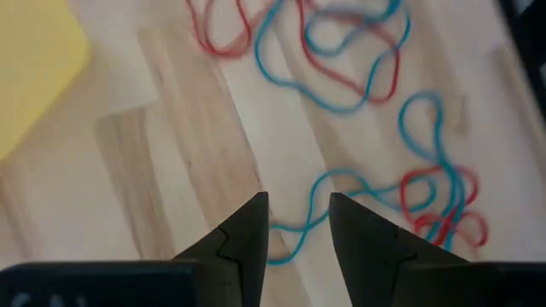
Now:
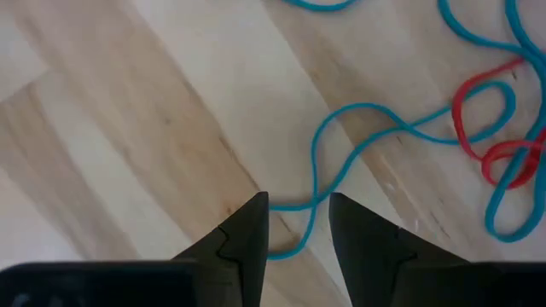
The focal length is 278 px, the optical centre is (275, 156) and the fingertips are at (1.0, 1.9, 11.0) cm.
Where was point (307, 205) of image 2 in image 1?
[300, 229]
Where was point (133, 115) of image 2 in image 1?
[203, 143]
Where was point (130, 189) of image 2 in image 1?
[185, 192]
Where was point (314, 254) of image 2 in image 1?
[298, 269]
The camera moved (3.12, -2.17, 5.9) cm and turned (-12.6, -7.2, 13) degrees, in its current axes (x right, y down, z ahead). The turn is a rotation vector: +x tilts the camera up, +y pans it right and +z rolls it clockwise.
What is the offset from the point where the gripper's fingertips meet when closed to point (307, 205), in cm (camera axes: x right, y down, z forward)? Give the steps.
In image 1: (300, 229)
Lens distortion: small
Without the rotation = (300, 229) rotated by (12.6, 7.2, -13) degrees = (343, 156)
Shift in y = 156 - 205 = -49 px
Pixels from centre = 156 - 156 = 0 px
Depth = (focal length · move down - pixels from centre · move ahead) / shift = (278 · (-2.17) - 0 · 5.9) / (-49) = (-603.26 - 0) / (-49) = -603.26 / (-49) = 12.3 cm
Right of the camera = (x - centre x) · depth / focal length = (307 - 275) · 12.3 / 278 = 1.4 cm
Down from the camera = (y - centre y) · depth / focal length = (205 - 156) · 12.3 / 278 = 2.2 cm
Offset = (right, down, depth) - fingertips = (1.4, 2.2, 12.3) - (1.0, 1.9, 11.0) = (0.4, 0.3, 1.3) cm
Between the fingers? maybe
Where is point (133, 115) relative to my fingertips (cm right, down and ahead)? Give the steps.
In image 1: (203, 143)
Lens distortion: small
Without the rotation = (203, 143) rotated by (12.6, 7.2, -13) degrees = (230, 95)
Shift in x = 230 - 133 = 97 px
Pixels from centre = 230 - 275 = -45 px
Depth = (focal length · move right - pixels from centre · move ahead) / shift = (278 · 3.12 - (-45) · 5.9) / 97 = (867.36 - (-265.5)) / 97 = 1132.86 / 97 = 11.7 cm
Right of the camera = (x - centre x) · depth / focal length = (133 - 275) · 11.7 / 278 = -6.0 cm
Down from the camera = (y - centre y) · depth / focal length = (115 - 156) · 11.7 / 278 = -1.7 cm
Offset = (right, down, depth) - fingertips = (-6.0, -1.7, 11.7) - (1.0, 1.9, 11.0) = (-7.0, -3.6, 0.7) cm
Between the fingers? no
